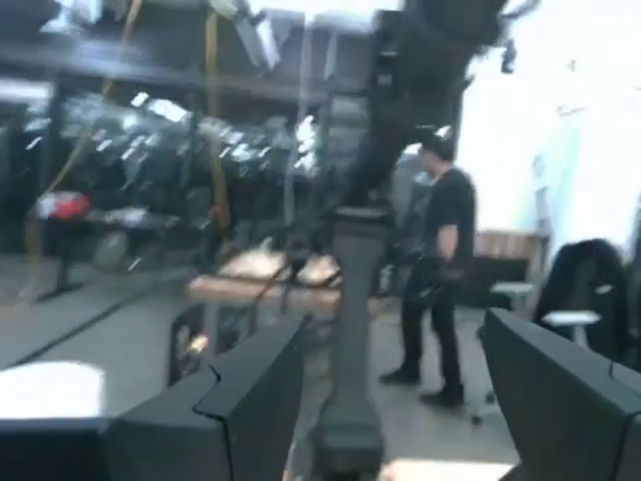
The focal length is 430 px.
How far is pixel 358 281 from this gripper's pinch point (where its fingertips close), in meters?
0.449

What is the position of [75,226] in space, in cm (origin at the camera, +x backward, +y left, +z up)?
(-426.5, 228.4, 13.0)

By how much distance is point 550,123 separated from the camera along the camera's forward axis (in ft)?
13.791

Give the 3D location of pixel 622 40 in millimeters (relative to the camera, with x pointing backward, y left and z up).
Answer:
(-3170, -2373, 1571)

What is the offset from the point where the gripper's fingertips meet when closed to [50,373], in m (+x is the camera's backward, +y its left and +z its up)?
(-0.346, 0.289, -0.113)

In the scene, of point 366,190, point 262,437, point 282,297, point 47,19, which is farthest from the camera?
point 47,19

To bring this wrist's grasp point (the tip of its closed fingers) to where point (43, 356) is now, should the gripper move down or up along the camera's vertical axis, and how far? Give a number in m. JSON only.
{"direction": "down", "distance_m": 0.732}

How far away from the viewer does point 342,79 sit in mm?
4766

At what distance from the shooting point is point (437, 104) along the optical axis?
1.015ft

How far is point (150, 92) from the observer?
4.679m

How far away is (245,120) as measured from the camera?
4.746 m

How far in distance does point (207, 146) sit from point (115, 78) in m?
1.136

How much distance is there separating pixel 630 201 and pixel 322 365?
3307mm

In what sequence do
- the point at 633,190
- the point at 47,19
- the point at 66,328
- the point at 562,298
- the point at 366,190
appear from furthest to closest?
the point at 47,19
the point at 633,190
the point at 66,328
the point at 562,298
the point at 366,190

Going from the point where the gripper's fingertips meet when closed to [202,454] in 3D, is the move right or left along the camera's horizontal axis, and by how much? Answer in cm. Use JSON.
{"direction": "left", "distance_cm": 3.4}

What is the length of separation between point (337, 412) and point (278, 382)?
45.8cm

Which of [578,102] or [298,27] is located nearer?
[578,102]

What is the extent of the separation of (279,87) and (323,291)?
349.2cm

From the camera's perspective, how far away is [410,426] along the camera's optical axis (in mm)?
2376

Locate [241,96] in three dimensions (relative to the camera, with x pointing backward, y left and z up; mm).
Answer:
(-4730, 836, 1535)

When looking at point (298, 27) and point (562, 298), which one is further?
point (298, 27)

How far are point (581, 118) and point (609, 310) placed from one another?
268.6 cm

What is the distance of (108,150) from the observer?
4.651m

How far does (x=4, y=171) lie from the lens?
4642 mm

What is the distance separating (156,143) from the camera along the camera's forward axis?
4.689 m

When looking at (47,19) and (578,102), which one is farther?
(47,19)
